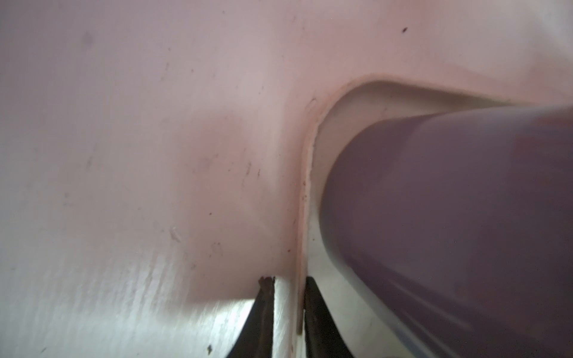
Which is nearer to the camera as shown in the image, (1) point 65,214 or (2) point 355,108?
(1) point 65,214

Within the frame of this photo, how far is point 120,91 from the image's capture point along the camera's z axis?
0.220 ft

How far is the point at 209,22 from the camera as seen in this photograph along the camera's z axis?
7.2 centimetres

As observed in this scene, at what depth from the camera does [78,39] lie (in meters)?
0.062

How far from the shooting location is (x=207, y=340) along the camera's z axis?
92 millimetres

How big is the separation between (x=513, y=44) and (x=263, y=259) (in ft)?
0.628

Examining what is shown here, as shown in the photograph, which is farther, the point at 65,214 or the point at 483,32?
the point at 483,32

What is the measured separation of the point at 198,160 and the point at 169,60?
34 millimetres

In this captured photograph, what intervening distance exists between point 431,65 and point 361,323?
0.467 feet

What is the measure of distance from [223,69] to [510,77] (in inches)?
6.91

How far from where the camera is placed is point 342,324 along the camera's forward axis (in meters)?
0.115

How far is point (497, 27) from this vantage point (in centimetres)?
11.8

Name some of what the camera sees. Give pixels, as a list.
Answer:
- lilac ceramic mug (449, 217)

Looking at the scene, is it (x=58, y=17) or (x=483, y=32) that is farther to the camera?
(x=483, y=32)

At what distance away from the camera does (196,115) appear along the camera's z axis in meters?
0.075

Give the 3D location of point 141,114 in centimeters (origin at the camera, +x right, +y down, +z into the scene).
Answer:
(-5.1, -2.0, 7.0)

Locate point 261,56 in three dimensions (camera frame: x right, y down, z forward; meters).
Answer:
(-0.011, -0.044, 0.079)

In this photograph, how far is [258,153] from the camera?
0.085 metres
